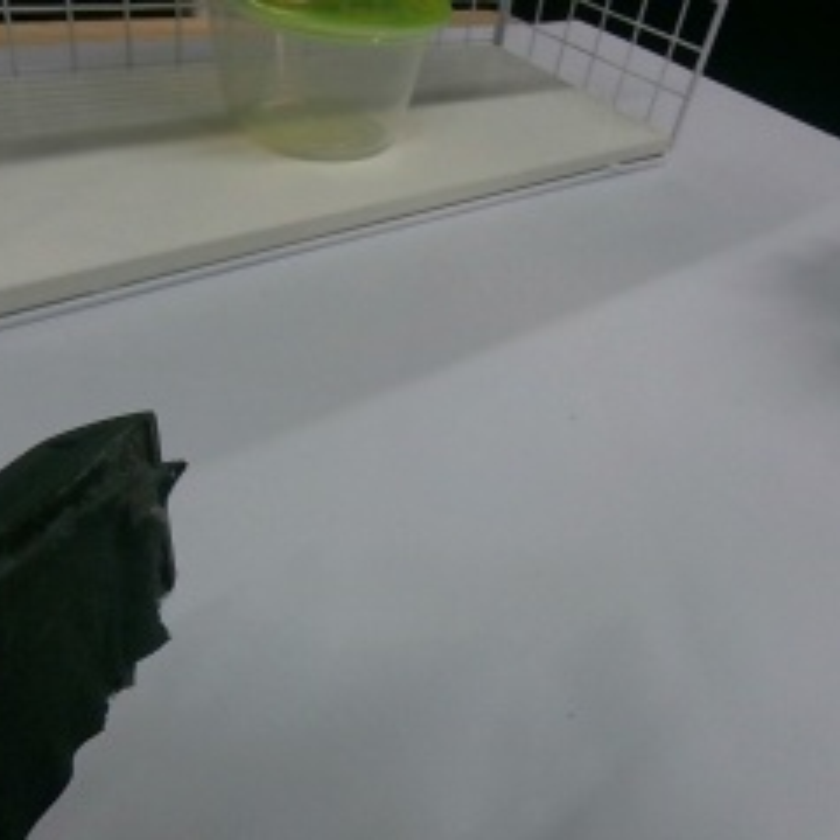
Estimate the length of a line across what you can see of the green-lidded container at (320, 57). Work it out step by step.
Real size ~ 8.1 cm
Edge pixels: (222, 80), (414, 80)
Apparent size = 414 - 222 = 192 px
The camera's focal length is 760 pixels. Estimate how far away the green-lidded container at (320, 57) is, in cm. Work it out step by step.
Distance from the camera = focal length * real size / apparent size = 760 * 8.1 / 192 = 32.1 cm
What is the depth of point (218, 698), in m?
0.163
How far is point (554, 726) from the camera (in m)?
0.174
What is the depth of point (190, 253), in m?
0.268
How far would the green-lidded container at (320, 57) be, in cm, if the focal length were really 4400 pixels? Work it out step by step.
Distance from the camera = focal length * real size / apparent size = 4400 * 8.1 / 192 = 185.6 cm
